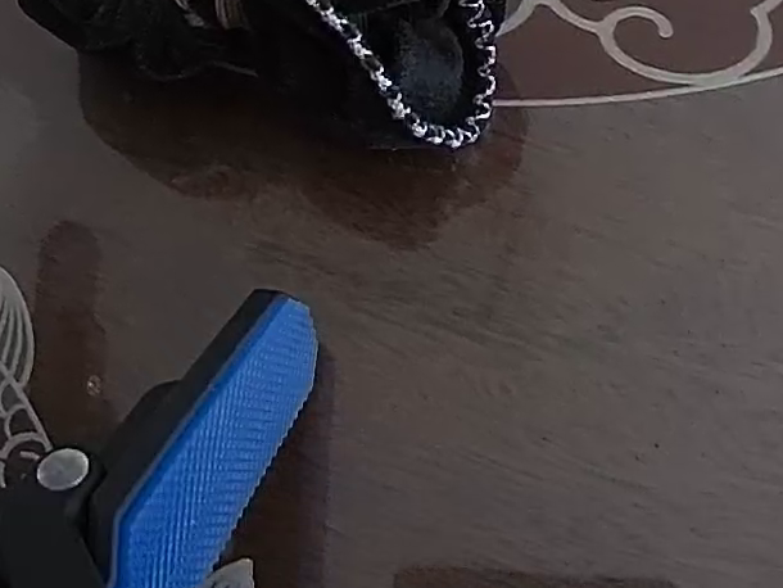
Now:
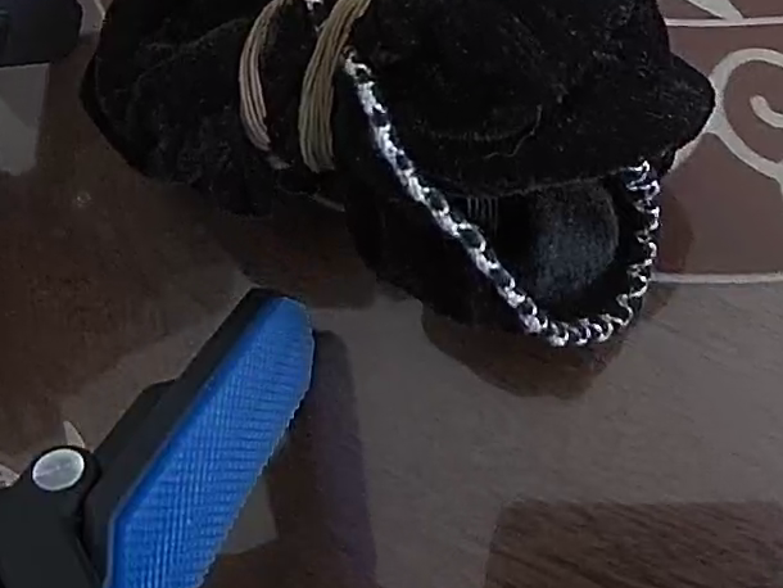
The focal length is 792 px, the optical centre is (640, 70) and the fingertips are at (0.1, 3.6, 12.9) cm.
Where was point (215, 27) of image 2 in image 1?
out of view
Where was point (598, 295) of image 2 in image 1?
[452, 115]
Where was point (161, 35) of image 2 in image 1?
out of view
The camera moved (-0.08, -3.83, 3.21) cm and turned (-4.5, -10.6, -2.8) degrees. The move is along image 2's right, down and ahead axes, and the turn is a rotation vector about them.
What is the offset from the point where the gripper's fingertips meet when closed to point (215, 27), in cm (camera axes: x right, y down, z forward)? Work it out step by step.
Same point in image 1: out of view, so can't triangulate
Depth: about 11.3 cm
Right of the camera: about -6.8 cm
Down from the camera: about -0.7 cm
From the fingertips = (right, down, depth) - fingertips = (-6.8, -0.7, 11.3) - (0.1, 3.6, 12.9) = (-6.9, -4.3, -1.6) cm
Between the fingers? no
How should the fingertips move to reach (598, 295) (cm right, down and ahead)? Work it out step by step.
Same point in image 1: (452, 115)
Lens distortion: small
Corrected for the turn = (452, 115) rotated by (4.5, 10.6, 2.8) degrees = (602, 47)
Disparity in y = 47 - 295 = -248 px
Pixels from centre = 47 - 70 = -23 px
Depth = (focal length * move down - pixels from centre * move ahead) / disparity = (792 * (-3.83) - (-23) * 3.21) / (-248) = (-3033.36 - (-73.83)) / (-248) = -2959.53 / (-248) = 11.9 cm
Right of the camera = (x - centre x) * depth / focal length = (598 - 640) * 11.9 / 792 = -0.6 cm
Down from the camera = (y - centre y) * depth / focal length = (295 - 70) * 11.9 / 792 = 3.4 cm
From the fingertips = (right, down, depth) - fingertips = (-0.6, 3.4, 11.9) - (0.1, 3.6, 12.9) = (-0.7, -0.2, -1.0) cm
Between the fingers? yes
